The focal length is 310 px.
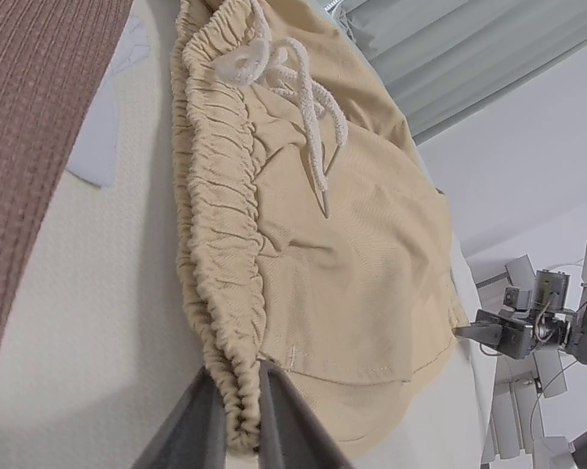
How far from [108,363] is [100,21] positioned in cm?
9.3

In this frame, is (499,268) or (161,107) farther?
(499,268)

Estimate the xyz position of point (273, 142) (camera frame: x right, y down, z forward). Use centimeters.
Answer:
(-0.8, -3.9, 12.8)

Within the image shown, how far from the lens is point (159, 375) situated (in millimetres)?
72

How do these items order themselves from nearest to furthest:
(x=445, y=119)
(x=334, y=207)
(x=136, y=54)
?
(x=136, y=54), (x=334, y=207), (x=445, y=119)

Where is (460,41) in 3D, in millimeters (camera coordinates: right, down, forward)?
(954, -1014, 1438)

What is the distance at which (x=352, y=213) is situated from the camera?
0.192 m

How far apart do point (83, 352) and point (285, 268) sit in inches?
2.75

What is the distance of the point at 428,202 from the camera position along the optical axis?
28.5 centimetres

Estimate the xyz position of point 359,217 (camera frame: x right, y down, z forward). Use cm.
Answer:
(4.1, -1.0, 19.6)

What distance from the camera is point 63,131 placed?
0.055m

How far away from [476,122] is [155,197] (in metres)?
2.451

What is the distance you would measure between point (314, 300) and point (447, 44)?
6.206 ft

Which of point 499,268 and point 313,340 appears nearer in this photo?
point 313,340

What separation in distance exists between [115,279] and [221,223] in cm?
3.6

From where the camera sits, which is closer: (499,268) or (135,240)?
(135,240)

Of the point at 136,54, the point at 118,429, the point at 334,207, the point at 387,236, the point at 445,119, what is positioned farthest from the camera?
the point at 445,119

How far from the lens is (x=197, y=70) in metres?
0.106

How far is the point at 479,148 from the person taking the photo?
6.546 ft

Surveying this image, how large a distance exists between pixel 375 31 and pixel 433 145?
109.9cm

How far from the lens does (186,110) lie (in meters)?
0.104

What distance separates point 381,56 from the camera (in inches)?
58.62

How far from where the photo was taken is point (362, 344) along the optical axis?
0.455 feet
